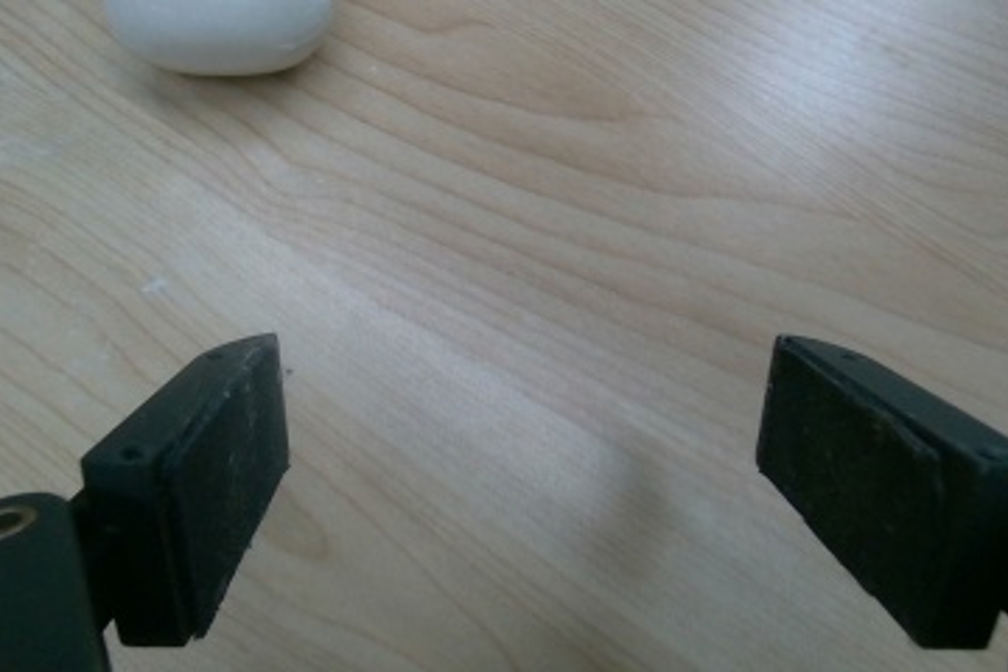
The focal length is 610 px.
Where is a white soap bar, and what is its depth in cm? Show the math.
Position in the image: (197, 35)
Edges: (116, 37), (323, 37)
Size in the image = 323 - 116 = 207 px
Actual size: about 4.6 cm
Depth = focal length * actual size / size in the image = 610 * 4.6 / 207 = 13.6 cm
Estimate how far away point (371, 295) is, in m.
0.135
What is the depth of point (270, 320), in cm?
13.1
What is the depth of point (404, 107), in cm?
15.4
